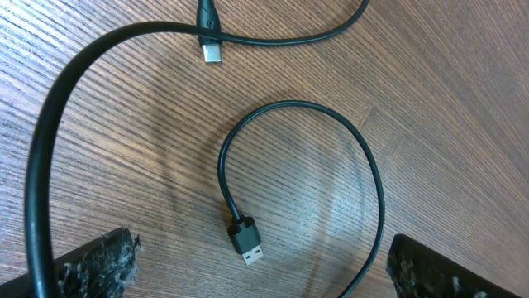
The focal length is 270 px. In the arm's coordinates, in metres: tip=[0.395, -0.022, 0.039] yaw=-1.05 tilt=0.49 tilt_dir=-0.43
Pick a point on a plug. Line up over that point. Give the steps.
Plug: at (243, 232)
Where the gripper would land: (226, 199)
Gap right in the image ≈ 0.008 m
Gap up in the image ≈ -0.018 m
Image right, in the arm's axes = (cos(yaw), sin(yaw)) = (cos(-1.05), sin(-1.05)) = (0.498, -0.867)
Image up, in the arm's axes = (-sin(yaw), cos(yaw)) = (0.867, 0.498)
Move = gap right * image right + gap up * image up = 0.008 * (0.498, -0.867) + (-0.018) * (0.867, 0.498) = (-0.012, -0.016) m
Goal = tip + move = (0.395, -0.022) + (-0.012, -0.016) = (0.383, -0.038) m
Distance to move = sqrt((-0.012)^2 + (-0.016)^2) = 0.02000 m
Lined up before moving (within 0.02 m)? 0.02000 >= 0.02, so no
